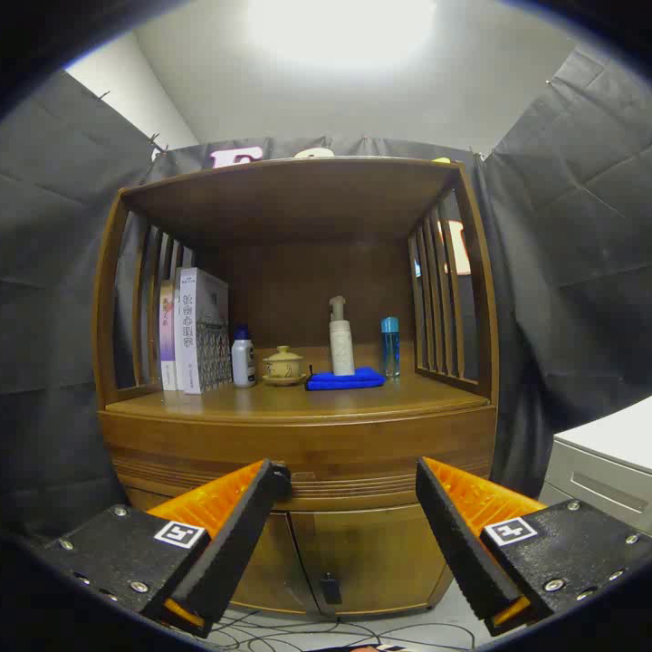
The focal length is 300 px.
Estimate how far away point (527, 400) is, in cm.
100.6
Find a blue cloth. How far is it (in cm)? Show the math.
Position in the image: (324, 381)
Endpoints: (307, 382), (382, 375)
Span in the image = sqrt((382 - 307)**2 + (382 - 375)**2) = 75 px
Physical span ~ 13.1 cm
Depth = focal length * physical span / span in the image = 300 * 13.1 / 75 = 52.4 cm
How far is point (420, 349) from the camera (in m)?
0.65
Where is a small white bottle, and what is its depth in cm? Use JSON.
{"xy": [240, 349], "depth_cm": 53.3}
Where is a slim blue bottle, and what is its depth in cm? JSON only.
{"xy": [389, 324], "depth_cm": 58.5}
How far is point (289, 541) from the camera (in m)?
0.31
